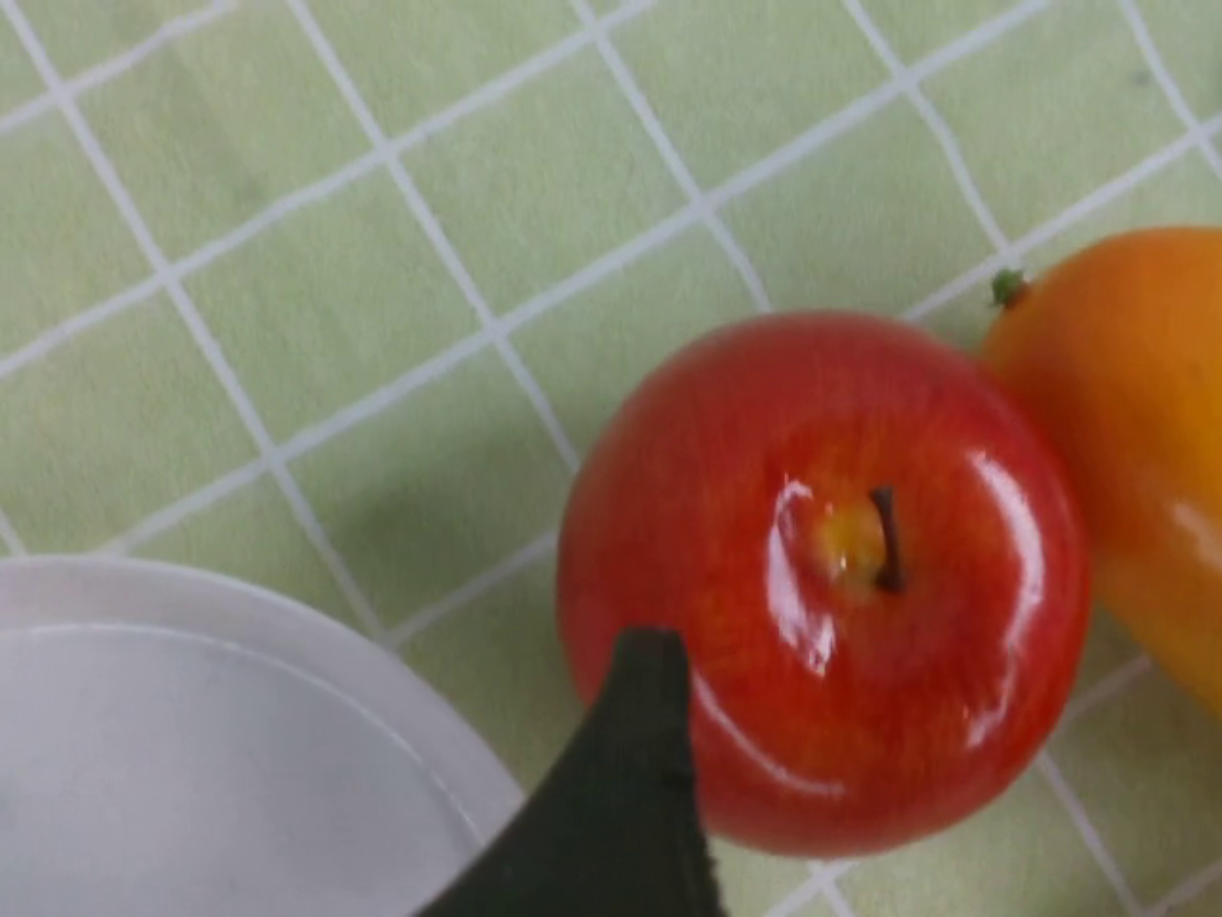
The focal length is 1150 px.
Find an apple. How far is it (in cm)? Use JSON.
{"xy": [816, 495], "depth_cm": 15.5}
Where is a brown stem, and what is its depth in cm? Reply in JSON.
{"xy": [888, 577], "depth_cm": 15.6}
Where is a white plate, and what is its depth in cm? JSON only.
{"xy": [218, 753], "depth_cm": 21.0}
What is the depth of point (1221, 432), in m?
0.170
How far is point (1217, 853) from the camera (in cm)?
22.1
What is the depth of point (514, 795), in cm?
19.6
